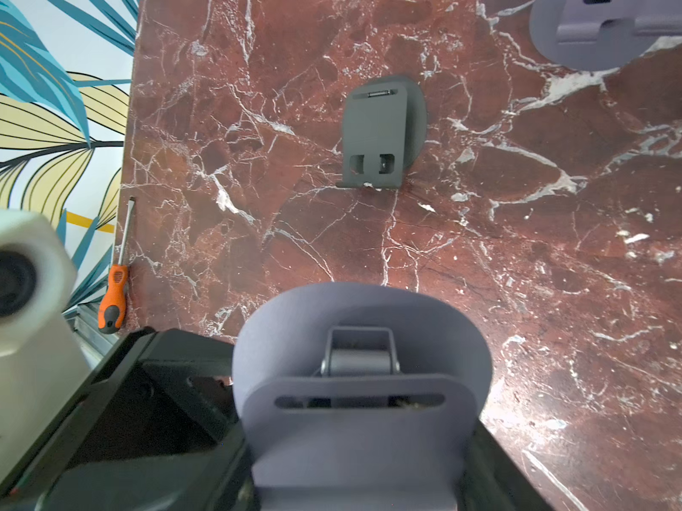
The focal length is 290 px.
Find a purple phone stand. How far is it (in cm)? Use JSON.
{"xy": [360, 398], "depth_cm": 7.2}
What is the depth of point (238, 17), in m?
0.333
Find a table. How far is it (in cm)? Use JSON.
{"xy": [531, 265], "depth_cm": 22.2}
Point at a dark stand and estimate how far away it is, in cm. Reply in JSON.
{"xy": [378, 137], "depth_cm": 25.0}
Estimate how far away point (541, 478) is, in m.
0.226
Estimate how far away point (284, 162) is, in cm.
31.5
